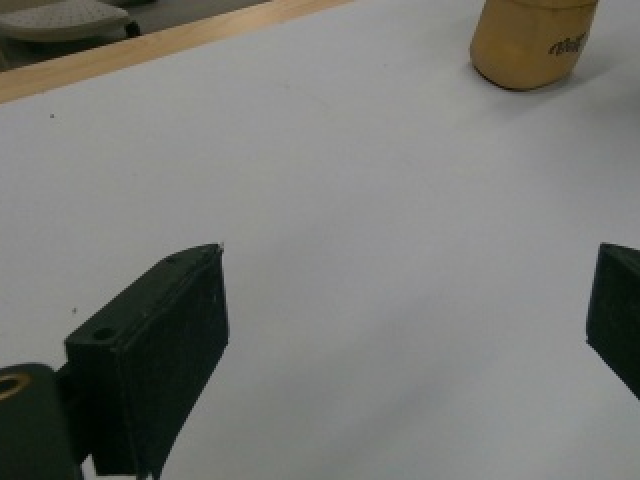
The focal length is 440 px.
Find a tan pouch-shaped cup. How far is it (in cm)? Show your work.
Location: (531, 35)
Edge pixels: (471, 45), (583, 45)
Size in pixels = 583 − 471 = 112 px
Actual size ≈ 7.9 cm
Distance = focal length × actual size / size in pixels = 440 × 7.9 / 112 = 31.0 cm
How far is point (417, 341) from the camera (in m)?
0.20
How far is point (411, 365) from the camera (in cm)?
18.9
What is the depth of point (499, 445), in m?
0.17
